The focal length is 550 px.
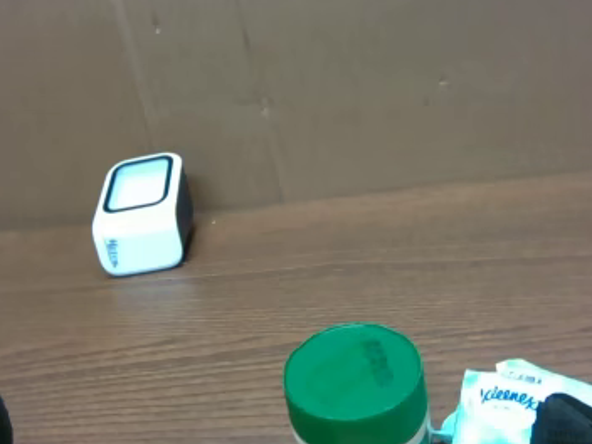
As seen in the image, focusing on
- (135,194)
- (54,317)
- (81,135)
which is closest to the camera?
(54,317)

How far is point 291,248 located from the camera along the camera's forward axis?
0.547 m

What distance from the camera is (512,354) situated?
0.358 m

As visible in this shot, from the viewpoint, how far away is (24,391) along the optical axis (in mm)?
417

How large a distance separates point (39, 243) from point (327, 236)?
0.391 metres

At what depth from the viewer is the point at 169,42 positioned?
23.74 inches

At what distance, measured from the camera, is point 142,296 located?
516 mm

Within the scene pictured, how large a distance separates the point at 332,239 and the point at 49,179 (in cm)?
42.0

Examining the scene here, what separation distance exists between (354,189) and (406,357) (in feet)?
1.313

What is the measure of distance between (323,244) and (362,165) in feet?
0.423

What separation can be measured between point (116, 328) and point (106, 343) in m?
0.021

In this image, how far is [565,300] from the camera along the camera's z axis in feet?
1.293

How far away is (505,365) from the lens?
32.6cm

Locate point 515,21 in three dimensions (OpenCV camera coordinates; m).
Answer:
(0.208, -0.191, 0.523)

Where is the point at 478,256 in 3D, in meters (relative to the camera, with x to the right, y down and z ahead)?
(0.154, 0.029, 0.468)

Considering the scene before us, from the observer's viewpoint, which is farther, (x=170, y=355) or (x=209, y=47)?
(x=209, y=47)

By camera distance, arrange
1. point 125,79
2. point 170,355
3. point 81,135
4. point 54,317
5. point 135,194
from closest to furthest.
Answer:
point 170,355 → point 54,317 → point 135,194 → point 125,79 → point 81,135

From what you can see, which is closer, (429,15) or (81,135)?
(429,15)

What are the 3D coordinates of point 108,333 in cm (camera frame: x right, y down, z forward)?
(-16.4, 9.7, 46.9)

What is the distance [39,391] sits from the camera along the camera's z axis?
1.356ft

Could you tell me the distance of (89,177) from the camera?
711 mm

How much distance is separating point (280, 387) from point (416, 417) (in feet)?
0.491

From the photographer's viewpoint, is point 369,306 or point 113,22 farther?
point 113,22
